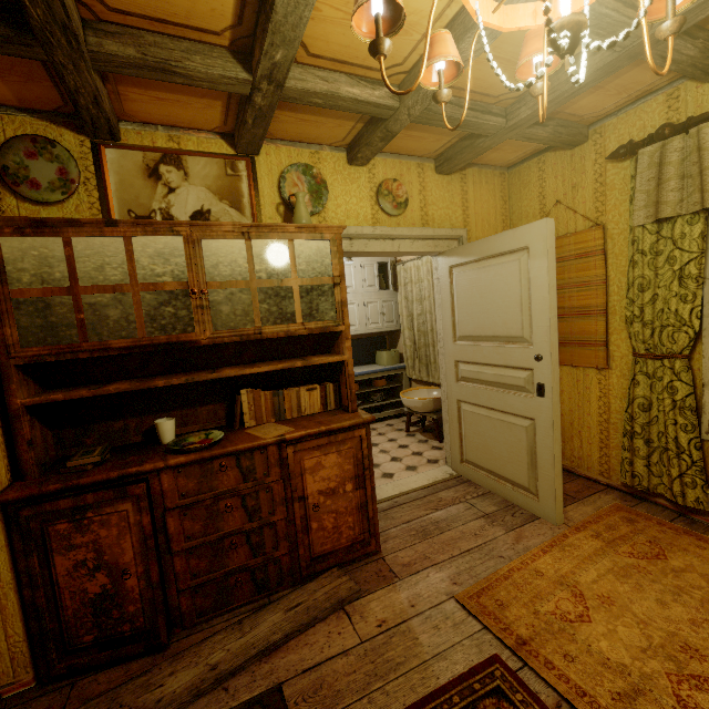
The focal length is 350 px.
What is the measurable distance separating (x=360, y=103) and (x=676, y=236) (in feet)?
7.01

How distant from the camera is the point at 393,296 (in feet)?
18.0

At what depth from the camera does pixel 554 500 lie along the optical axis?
2.47m

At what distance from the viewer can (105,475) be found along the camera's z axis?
1718 millimetres

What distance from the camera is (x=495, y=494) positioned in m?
3.02

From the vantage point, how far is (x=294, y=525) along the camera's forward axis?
84.9 inches

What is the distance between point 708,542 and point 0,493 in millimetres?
3898

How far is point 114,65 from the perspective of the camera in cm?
158

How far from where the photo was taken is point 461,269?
3031 millimetres

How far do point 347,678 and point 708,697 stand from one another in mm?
1431

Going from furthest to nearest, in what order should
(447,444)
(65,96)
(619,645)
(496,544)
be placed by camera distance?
(447,444), (496,544), (65,96), (619,645)

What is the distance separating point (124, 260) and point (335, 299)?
117 cm

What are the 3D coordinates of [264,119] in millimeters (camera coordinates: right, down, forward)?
(-529, -1379, 2076)

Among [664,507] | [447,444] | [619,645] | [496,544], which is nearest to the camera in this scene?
[619,645]

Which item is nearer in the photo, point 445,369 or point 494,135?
point 494,135

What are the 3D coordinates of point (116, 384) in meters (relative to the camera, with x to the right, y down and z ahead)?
(-1.30, 0.17, 1.94)

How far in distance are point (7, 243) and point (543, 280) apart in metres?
2.94

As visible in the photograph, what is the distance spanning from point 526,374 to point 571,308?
96cm

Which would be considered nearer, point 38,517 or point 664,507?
point 38,517

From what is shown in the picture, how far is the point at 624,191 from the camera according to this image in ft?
8.55

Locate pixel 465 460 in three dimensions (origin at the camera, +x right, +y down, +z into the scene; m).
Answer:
(1.03, 0.98, 3.29)

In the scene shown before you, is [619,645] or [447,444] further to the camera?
[447,444]

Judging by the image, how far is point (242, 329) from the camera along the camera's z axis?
209 centimetres
